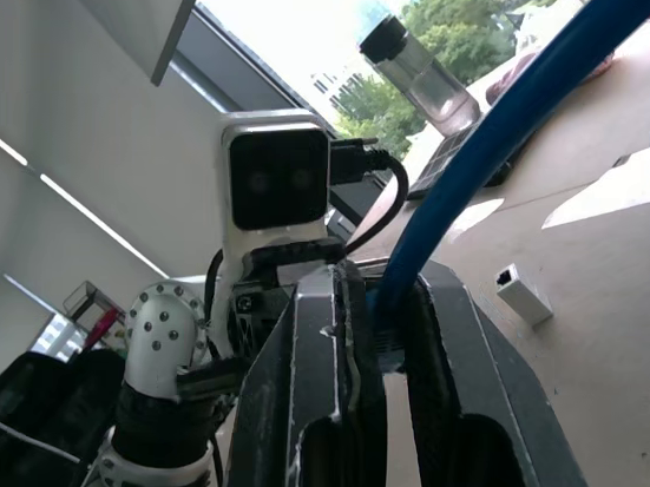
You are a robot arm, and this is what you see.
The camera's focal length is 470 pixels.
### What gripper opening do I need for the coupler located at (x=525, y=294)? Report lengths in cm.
2.1 centimetres

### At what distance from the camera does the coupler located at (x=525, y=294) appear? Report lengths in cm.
30.0 centimetres

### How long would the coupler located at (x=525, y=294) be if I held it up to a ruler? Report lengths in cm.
4.2 centimetres

